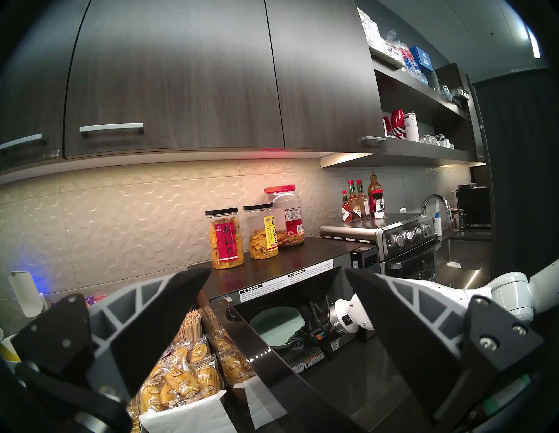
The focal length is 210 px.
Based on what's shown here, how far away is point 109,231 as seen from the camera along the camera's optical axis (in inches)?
23.79

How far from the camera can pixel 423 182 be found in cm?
164.2

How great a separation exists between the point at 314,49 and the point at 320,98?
0.538ft

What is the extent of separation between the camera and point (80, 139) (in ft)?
1.002

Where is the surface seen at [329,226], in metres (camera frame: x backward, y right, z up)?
(-0.889, 0.218, -0.049)

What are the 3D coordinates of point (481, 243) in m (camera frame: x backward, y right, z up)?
(-1.386, 1.565, -0.219)

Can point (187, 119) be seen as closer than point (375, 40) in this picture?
Yes

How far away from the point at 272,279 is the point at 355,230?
1.347ft

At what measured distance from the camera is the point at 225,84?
0.444 meters

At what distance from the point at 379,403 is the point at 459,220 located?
6.184ft

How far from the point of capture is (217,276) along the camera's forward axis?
548 mm

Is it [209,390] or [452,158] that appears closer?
[209,390]

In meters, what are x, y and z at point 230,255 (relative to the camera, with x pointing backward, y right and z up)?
(-0.606, -0.136, -0.115)

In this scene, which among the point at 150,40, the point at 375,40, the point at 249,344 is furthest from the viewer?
the point at 375,40

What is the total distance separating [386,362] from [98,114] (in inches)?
34.88

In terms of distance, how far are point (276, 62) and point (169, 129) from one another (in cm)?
33.2

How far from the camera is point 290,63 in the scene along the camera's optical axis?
533 millimetres

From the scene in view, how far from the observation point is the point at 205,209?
0.764 m

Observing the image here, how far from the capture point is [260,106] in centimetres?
48.8

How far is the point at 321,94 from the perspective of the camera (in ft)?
1.925

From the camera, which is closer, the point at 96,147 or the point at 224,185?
the point at 96,147

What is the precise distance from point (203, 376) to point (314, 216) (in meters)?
0.777

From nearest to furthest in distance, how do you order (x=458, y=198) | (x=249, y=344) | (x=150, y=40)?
1. (x=249, y=344)
2. (x=150, y=40)
3. (x=458, y=198)
